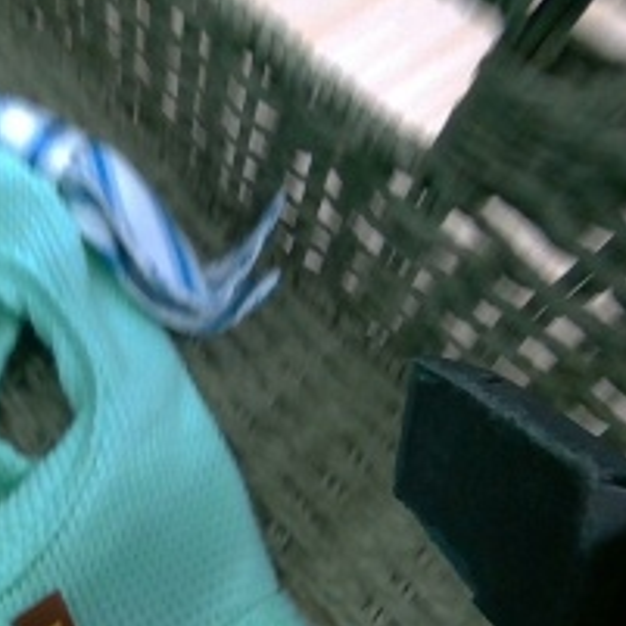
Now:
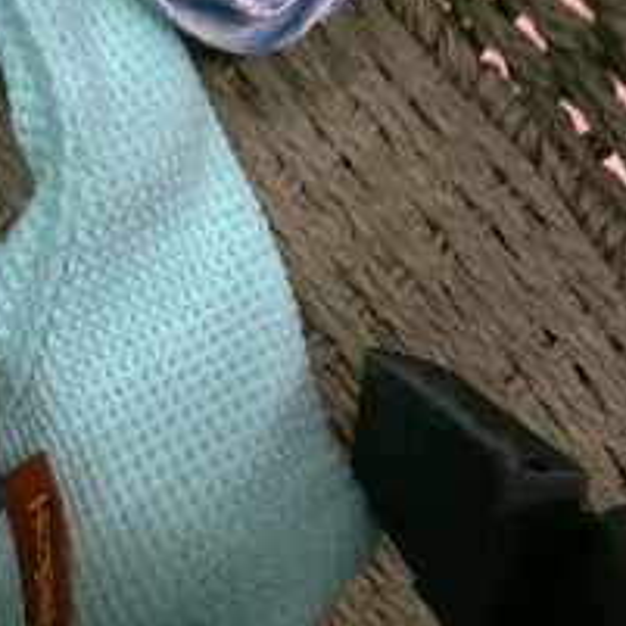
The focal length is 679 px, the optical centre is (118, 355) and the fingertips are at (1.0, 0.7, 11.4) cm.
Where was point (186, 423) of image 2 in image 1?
[170, 572]
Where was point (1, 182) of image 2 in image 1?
[43, 422]
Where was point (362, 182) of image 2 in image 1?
[296, 414]
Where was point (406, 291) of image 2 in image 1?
[334, 490]
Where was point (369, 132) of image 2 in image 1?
[298, 379]
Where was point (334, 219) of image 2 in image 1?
[278, 441]
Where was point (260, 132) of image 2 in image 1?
[222, 382]
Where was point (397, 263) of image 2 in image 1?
[325, 470]
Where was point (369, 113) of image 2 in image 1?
[297, 366]
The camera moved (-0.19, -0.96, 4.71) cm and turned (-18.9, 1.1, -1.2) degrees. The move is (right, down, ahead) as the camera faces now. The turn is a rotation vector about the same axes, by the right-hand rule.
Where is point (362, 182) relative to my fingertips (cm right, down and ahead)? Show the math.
In image 1: (296, 414)
Lens distortion: small
Without the rotation = (296, 414) rotated by (18.9, -1.1, 1.2) degrees = (287, 191)
Parallax in x = 287 - 362 = -75 px
Pixels from centre = 287 - 118 = 169 px
Depth = (focal length * move right - pixels from centre * move ahead) / parallax = (679 * (-0.19) - 169 * 4.71) / (-75) = (-129.01 - 795.99) / (-75) = -925 / (-75) = 12.3 cm
Right of the camera = (x - centre x) * depth / focal length = (362 - 118) * 12.3 / 679 = 4.4 cm
Down from the camera = (y - centre y) * depth / focal length = (182 - 355) * 12.3 / 679 = -3.1 cm
Offset = (right, down, depth) - fingertips = (4.4, -3.1, 12.3) - (1.0, 0.7, 11.4) = (3.4, -3.8, 0.9) cm
Between the fingers? no
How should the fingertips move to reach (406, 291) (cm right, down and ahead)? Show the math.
In image 1: (334, 490)
Lens distortion: small
Without the rotation = (334, 490) rotated by (18.9, -1.1, 1.2) degrees = (317, 268)
Parallax in x = 317 - 406 = -89 px
Pixels from centre = 317 - 118 = 199 px
Depth = (focal length * move right - pixels from centre * move ahead) / parallax = (679 * (-0.19) - 199 * 4.71) / (-89) = (-129.01 - 937.29) / (-89) = -1066.3 / (-89) = 12.0 cm
Right of the camera = (x - centre x) * depth / focal length = (406 - 118) * 12.0 / 679 = 5.1 cm
Down from the camera = (y - centre y) * depth / focal length = (291 - 355) * 12.0 / 679 = -1.1 cm
Offset = (right, down, depth) - fingertips = (5.1, -1.1, 12.0) - (1.0, 0.7, 11.4) = (4.1, -1.8, 0.6) cm
Between the fingers? maybe
